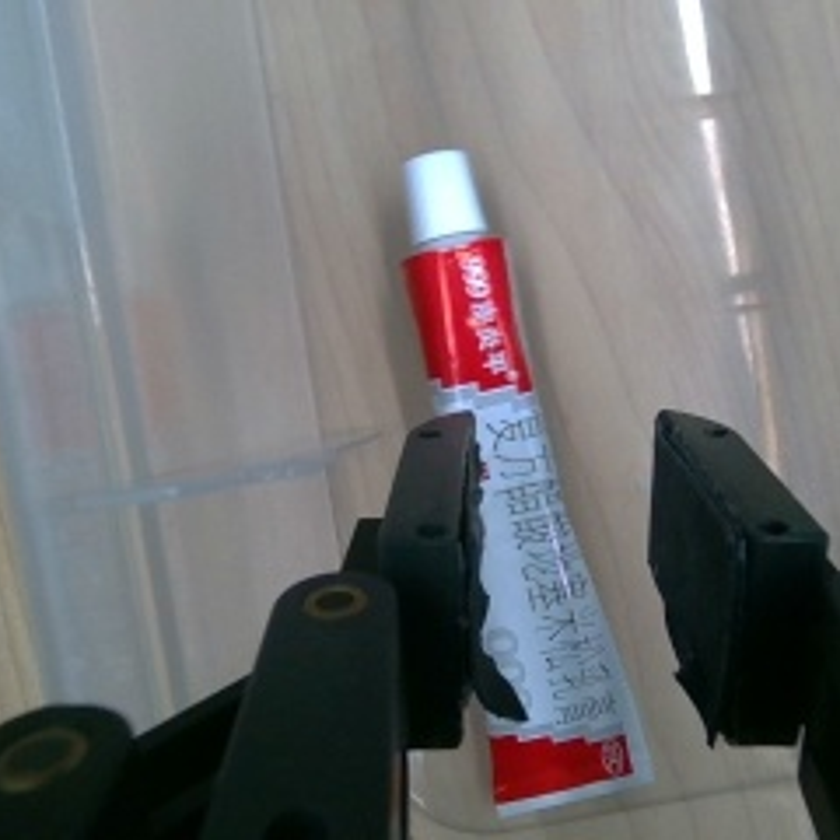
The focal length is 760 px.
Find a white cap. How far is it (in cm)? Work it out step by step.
Position in the image: (439, 176)
Opposite edges: (434, 151), (449, 234)
Size in pixels = sqrt((449 - 434)^2 + (234 - 151)^2) = 84 px
Actual size ≈ 1.6 cm
Depth = focal length * actual size / size in pixels = 760 * 1.6 / 84 = 14.5 cm
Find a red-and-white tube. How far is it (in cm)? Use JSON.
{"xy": [572, 754], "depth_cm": 15.1}
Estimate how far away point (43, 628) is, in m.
0.161
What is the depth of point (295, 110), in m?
0.159
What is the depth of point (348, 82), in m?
0.159
